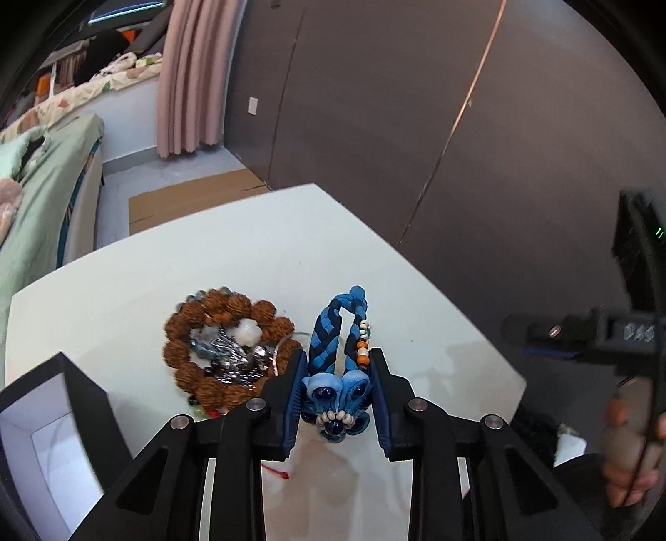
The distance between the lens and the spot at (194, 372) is 5.0 inches.
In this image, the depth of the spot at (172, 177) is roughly 42.1 inches.
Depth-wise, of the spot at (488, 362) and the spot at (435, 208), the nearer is the spot at (488, 362).
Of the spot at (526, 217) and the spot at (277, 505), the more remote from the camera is the spot at (526, 217).
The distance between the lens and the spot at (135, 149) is 40.6 inches.
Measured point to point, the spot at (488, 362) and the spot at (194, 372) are 9.4 inches apart.
